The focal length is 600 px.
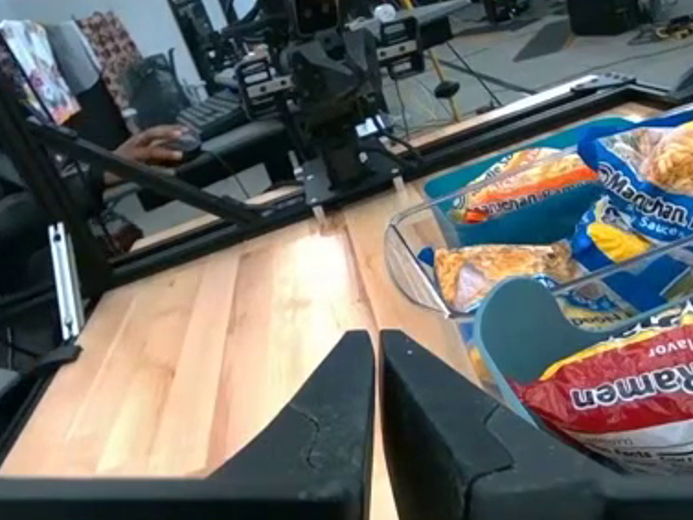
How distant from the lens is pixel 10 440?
52.2 centimetres

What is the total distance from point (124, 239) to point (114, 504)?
2.932 ft

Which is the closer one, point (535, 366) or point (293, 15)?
point (535, 366)

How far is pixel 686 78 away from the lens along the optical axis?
67.3 centimetres

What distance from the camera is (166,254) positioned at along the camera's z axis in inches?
31.29

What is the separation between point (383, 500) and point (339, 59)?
0.414m

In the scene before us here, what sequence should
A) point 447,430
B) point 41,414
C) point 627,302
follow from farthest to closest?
1. point 41,414
2. point 627,302
3. point 447,430

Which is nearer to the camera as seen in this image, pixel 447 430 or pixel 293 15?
pixel 447 430

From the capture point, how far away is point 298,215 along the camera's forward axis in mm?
788

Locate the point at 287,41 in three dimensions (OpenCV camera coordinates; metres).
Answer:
(-0.062, -0.227, 0.610)

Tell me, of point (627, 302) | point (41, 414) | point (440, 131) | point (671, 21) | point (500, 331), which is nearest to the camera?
point (500, 331)

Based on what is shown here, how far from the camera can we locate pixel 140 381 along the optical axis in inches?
21.28

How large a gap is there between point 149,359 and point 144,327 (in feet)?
0.268

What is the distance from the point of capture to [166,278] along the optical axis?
2.523 ft

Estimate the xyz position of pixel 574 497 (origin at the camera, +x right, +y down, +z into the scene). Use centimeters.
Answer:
(1.7, 1.8, 4.5)

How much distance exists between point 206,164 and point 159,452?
0.758 meters

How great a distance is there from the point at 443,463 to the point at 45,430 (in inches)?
21.13

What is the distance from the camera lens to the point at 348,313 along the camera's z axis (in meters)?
0.533

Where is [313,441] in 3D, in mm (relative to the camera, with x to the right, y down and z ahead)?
(-4, 20, 66)

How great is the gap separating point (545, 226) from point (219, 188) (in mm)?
772

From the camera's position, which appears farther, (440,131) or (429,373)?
(440,131)

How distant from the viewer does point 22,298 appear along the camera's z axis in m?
0.818

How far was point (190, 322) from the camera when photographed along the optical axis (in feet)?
2.035
